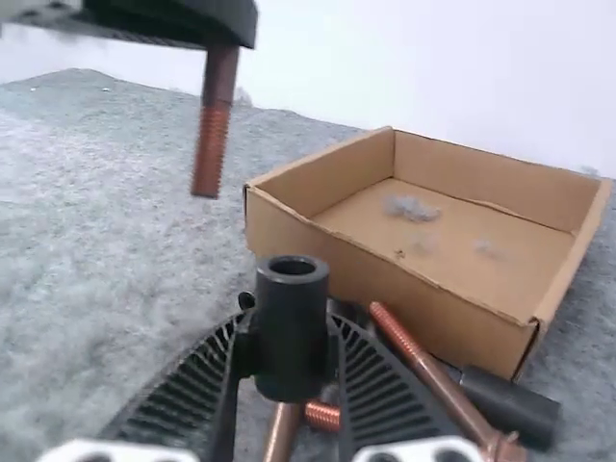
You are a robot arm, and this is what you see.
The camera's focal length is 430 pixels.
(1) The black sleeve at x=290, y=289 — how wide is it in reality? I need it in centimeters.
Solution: 2.0 centimeters
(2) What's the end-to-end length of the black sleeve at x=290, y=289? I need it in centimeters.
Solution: 3.7 centimeters
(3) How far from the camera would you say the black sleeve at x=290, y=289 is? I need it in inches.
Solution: 4.0 inches
